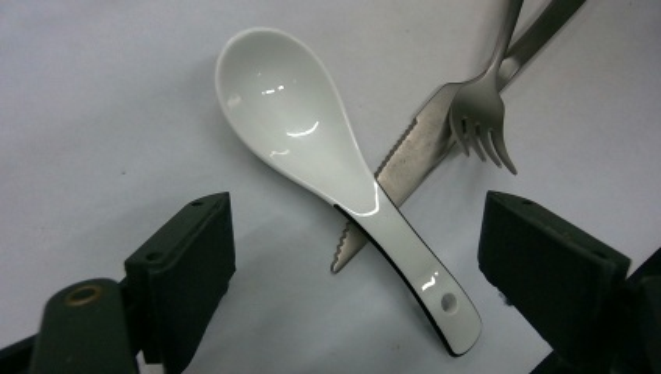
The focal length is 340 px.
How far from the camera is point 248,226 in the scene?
120 millimetres

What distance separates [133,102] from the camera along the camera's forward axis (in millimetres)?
127

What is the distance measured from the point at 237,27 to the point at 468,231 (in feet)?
0.422

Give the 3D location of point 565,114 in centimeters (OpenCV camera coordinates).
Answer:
(11.3, -3.5, 16.2)

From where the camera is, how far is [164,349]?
0.063 m

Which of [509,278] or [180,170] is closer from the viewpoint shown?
[509,278]

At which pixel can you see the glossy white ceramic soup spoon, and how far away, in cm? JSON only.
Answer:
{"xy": [312, 147], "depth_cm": 12.6}

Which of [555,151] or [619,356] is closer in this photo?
[619,356]

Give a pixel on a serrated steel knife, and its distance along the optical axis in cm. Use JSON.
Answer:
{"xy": [404, 164], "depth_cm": 13.8}

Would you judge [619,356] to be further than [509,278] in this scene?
No

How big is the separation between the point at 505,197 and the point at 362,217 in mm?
45

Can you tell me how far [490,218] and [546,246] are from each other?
0.73 inches

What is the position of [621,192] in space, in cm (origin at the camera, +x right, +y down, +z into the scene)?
(13.3, 0.2, 15.4)

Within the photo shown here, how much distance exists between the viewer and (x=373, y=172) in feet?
0.443

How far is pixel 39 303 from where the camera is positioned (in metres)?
0.102

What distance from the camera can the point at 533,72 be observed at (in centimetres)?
16.6

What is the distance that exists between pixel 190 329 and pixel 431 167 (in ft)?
0.349

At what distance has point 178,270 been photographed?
0.209ft

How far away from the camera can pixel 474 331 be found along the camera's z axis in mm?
120
